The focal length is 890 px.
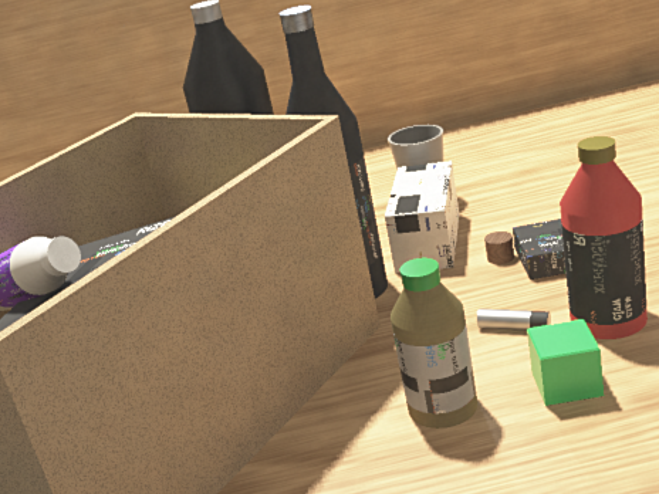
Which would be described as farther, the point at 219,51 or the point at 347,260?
the point at 219,51

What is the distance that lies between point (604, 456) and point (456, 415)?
0.385 feet

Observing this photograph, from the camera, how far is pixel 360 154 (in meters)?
0.875

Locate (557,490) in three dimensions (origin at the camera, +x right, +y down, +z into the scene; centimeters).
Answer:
(16.2, 17.3, 63.3)

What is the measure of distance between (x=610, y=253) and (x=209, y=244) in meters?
0.335

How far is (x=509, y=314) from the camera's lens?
2.689 feet

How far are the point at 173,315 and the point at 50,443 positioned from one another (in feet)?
0.419

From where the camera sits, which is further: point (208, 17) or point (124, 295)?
point (208, 17)

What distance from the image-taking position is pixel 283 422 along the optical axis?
76.1 centimetres

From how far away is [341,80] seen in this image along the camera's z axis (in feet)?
4.356

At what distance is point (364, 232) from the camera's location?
35.28 inches

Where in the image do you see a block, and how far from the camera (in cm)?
(565, 362), 70.0 cm

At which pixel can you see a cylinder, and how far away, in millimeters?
(499,247), 934 millimeters

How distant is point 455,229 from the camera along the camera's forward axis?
3.309ft

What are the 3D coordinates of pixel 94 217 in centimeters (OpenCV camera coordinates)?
(-23.7, -2.9, 88.8)

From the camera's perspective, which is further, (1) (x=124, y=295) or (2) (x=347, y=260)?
(2) (x=347, y=260)

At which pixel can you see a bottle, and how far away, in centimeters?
[26,271], 71.6 centimeters

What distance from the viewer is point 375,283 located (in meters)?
0.923

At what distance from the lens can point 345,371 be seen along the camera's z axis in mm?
819

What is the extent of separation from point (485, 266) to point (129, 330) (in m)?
0.457
